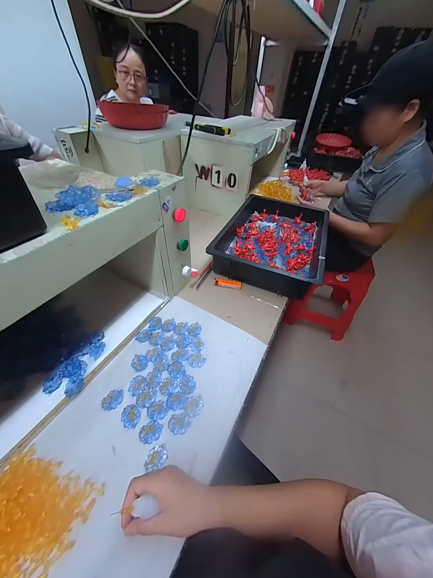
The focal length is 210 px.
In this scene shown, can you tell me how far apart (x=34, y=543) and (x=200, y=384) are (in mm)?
282

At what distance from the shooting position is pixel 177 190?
0.407 metres

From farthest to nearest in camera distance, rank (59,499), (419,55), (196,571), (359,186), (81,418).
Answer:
(359,186)
(419,55)
(81,418)
(59,499)
(196,571)

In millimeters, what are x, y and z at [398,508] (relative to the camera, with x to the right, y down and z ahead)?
(208, 251, 236)

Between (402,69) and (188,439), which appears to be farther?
(402,69)

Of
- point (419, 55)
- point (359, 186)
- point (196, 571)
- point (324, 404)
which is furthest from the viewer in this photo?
point (324, 404)

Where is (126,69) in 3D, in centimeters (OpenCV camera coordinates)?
(-47.4, -114.8, 107.7)

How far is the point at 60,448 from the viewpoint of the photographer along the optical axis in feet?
1.086

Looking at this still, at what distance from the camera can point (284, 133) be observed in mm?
936

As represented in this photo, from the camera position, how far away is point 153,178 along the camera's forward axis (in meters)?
0.385

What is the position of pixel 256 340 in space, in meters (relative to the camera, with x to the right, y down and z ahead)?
(0.093, 0.120, 0.477)

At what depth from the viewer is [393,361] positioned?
1.485m

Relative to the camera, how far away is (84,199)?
11.81 inches

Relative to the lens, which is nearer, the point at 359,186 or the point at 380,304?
the point at 359,186

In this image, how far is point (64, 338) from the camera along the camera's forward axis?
1.409 ft

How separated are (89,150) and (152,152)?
221 millimetres

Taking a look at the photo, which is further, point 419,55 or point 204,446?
point 419,55

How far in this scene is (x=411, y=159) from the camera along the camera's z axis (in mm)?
670

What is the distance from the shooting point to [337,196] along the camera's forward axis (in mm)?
1066

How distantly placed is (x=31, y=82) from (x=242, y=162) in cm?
152.2

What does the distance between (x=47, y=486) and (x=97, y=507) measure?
79 mm

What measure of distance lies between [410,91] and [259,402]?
130.0cm

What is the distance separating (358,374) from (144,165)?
191.5cm
